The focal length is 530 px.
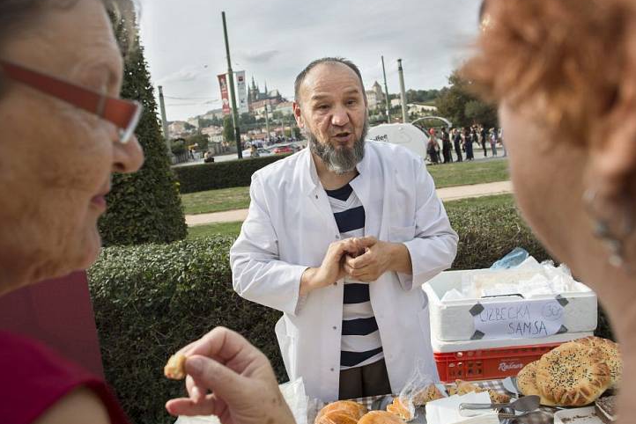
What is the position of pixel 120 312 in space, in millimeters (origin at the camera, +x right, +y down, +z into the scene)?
(-1668, 851, 4508)

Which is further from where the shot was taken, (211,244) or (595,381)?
(211,244)

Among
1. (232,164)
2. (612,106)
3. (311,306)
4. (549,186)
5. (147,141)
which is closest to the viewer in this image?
(612,106)

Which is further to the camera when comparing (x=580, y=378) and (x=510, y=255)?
(x=510, y=255)

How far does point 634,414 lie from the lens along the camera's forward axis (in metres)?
0.73

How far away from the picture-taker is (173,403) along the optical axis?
55.6 inches

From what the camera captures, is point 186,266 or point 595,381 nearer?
point 595,381

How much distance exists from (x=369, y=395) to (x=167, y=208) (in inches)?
189

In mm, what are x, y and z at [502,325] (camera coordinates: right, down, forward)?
(1043, 640, 3010)

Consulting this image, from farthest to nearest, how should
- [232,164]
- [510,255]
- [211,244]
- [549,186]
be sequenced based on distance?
[232,164] > [211,244] > [510,255] > [549,186]

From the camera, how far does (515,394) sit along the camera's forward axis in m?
2.40

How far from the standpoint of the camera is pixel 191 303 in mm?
4508

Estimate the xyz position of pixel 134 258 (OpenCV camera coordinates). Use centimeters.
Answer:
(-168, 42, 487)

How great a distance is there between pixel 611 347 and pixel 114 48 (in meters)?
2.33

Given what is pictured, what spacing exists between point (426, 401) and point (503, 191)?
1303 cm

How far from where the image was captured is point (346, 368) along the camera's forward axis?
10.3 feet

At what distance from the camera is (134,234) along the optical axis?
664 centimetres

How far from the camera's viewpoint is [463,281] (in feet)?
11.9

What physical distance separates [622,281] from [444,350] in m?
2.41

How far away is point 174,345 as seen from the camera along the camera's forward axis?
448cm

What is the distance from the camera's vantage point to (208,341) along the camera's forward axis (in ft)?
4.79

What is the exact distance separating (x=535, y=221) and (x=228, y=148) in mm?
71787

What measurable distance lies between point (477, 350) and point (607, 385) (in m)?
0.89
